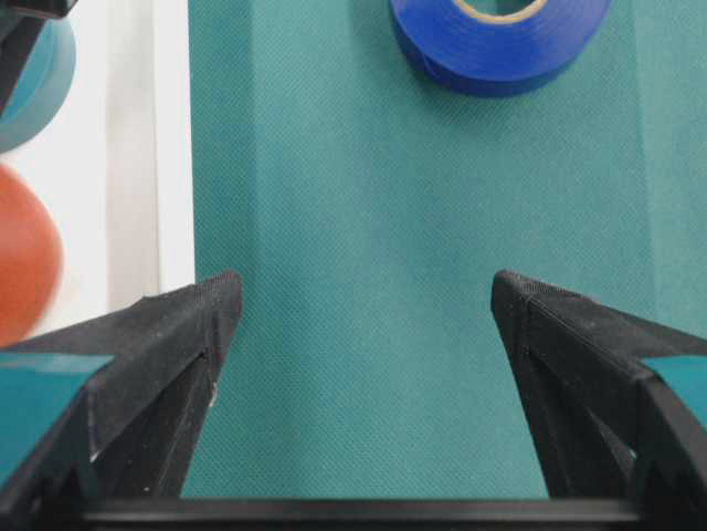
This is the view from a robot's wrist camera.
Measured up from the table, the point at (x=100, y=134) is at 0.0 cm.
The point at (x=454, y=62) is 1.8 cm above the table.
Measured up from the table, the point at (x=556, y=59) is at 1.8 cm.
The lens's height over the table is 23.4 cm.
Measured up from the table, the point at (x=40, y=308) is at 1.7 cm.
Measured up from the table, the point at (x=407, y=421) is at 0.0 cm.
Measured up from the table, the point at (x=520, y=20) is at 1.9 cm.
